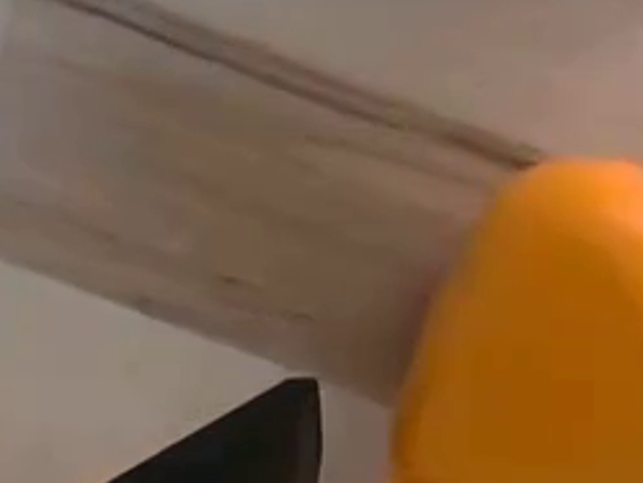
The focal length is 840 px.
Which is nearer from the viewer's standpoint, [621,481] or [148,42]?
[621,481]

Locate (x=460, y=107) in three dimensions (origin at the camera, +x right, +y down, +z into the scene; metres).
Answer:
(0.017, -0.016, 0.102)

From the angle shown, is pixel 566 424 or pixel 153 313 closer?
pixel 566 424

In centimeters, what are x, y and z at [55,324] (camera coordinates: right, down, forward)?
(-3.5, 1.1, 12.2)

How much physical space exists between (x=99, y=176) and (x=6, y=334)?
2.7 centimetres

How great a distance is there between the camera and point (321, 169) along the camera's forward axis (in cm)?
10.8

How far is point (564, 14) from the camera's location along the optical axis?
96 millimetres

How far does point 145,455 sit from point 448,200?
0.06m

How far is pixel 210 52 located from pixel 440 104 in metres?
0.03

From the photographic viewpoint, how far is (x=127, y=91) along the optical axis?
4.28 inches

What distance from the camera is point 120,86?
109 millimetres

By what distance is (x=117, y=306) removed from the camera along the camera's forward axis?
11.9 centimetres

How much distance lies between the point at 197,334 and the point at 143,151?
0.03m

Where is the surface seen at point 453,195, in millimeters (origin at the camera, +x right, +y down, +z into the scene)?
(17, -6, 106)

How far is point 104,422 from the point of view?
126 mm

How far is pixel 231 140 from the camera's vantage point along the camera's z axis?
4.27 inches

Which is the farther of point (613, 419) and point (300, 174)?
point (300, 174)

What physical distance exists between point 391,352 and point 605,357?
0.129ft

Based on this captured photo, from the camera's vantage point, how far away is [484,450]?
9.0cm

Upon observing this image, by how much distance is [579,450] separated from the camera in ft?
0.28
